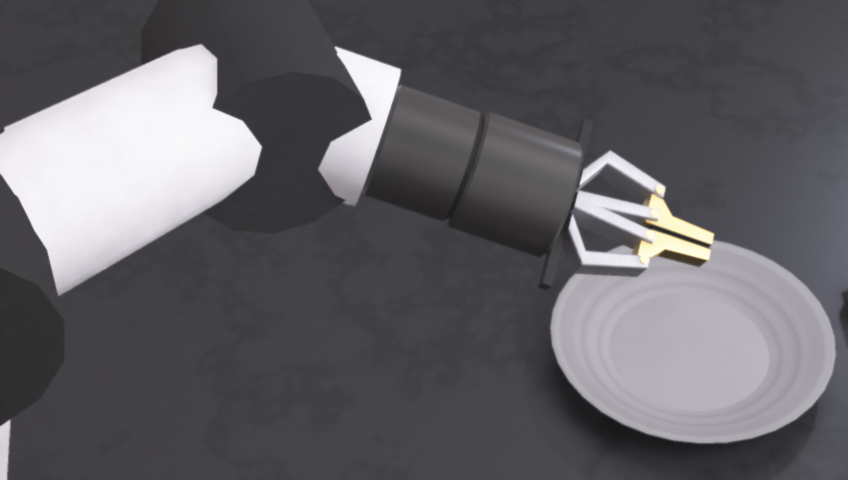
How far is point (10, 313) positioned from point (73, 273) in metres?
0.067

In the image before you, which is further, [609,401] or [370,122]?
[609,401]

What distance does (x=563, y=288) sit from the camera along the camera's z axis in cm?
104.6

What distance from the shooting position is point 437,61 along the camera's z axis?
1.313 meters

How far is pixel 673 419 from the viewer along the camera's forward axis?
3.165ft

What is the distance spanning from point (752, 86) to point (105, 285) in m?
0.618

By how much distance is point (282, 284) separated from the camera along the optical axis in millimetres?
1095

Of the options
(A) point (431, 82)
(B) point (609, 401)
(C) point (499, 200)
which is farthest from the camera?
(A) point (431, 82)

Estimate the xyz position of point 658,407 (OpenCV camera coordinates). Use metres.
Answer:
(0.170, 0.122, 0.978)

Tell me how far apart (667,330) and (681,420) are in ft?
0.306

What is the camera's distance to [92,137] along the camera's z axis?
23.88 inches

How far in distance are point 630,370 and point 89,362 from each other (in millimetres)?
414

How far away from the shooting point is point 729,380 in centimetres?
99.7

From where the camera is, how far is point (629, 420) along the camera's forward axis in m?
0.950

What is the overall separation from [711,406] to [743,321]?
0.092 meters

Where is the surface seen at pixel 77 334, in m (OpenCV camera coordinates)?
(-0.273, 0.075, 1.063)

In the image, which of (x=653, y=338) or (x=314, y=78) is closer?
(x=314, y=78)

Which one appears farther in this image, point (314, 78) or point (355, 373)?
point (355, 373)

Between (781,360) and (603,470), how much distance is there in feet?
0.552

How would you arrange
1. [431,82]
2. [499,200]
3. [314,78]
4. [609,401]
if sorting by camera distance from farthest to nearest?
1. [431,82]
2. [609,401]
3. [499,200]
4. [314,78]

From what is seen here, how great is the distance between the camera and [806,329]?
3.326 ft

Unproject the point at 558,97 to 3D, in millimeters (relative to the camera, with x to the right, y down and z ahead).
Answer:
(126, -133, 1263)

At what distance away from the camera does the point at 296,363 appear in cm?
103.2
